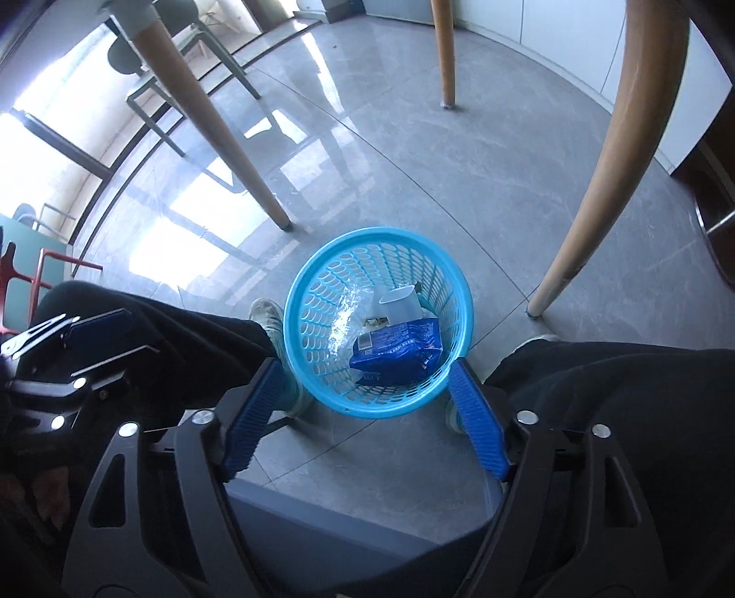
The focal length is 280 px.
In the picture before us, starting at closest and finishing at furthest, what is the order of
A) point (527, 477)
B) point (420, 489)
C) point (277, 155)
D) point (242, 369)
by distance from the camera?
1. point (527, 477)
2. point (242, 369)
3. point (420, 489)
4. point (277, 155)

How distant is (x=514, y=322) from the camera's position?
23.57 inches

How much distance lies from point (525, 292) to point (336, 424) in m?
0.555

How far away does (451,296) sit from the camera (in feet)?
1.285

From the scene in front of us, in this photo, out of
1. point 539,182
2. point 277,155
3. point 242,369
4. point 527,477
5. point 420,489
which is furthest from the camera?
point 277,155

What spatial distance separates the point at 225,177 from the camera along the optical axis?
3.135ft

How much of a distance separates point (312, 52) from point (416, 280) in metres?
1.473

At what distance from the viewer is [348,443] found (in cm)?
61.6

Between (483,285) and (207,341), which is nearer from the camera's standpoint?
(207,341)

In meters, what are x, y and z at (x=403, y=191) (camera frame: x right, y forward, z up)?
(0.104, 0.750, 0.282)

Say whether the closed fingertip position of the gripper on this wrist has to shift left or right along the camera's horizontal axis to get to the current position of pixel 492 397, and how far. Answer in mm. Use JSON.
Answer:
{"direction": "right", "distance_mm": 43}

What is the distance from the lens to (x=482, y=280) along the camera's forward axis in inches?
25.27

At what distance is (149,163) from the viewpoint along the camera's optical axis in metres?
1.227

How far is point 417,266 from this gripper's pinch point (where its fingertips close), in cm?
33.7

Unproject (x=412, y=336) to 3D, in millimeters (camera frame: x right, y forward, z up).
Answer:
(74, 447, -68)

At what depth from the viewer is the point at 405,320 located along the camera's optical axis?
1.627 feet

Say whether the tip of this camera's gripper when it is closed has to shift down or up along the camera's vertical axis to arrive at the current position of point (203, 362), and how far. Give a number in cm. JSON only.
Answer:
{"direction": "down", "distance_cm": 6.9}

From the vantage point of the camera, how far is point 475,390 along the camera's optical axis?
9.4 centimetres

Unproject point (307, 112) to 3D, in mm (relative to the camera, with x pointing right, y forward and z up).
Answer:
(-231, 944, 713)

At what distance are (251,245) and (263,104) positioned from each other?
2.502 ft

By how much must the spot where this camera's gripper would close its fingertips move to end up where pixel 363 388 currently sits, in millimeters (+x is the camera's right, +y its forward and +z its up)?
(-5, 338, -126)

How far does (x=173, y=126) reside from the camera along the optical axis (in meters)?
1.224

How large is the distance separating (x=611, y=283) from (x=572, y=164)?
15.19 inches

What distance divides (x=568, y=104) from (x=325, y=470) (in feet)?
4.761

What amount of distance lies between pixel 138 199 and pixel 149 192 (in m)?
0.115

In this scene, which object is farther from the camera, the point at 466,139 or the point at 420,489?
the point at 466,139

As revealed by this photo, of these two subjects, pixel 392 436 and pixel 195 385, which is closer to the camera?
pixel 195 385
